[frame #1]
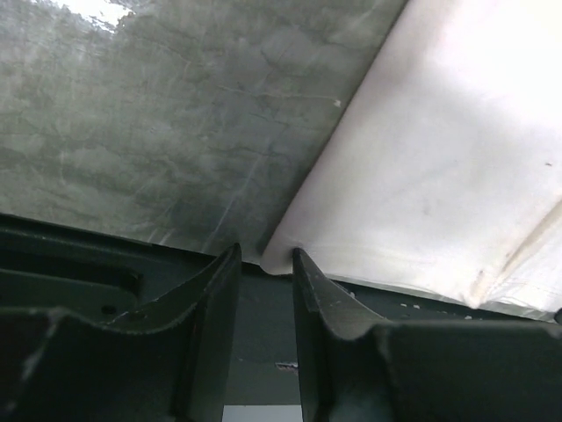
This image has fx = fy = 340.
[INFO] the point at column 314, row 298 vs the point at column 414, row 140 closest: the point at column 314, row 298
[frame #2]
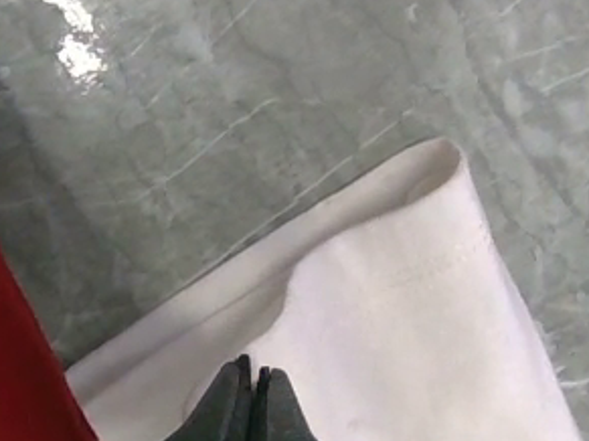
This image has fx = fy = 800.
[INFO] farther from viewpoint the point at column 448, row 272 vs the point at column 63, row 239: the point at column 448, row 272
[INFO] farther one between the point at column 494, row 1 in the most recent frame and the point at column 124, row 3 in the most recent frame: the point at column 494, row 1 in the most recent frame
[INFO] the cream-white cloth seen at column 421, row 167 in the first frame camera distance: 0.143 m
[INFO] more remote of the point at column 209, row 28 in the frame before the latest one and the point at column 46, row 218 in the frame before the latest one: the point at column 46, row 218 in the frame before the latest one
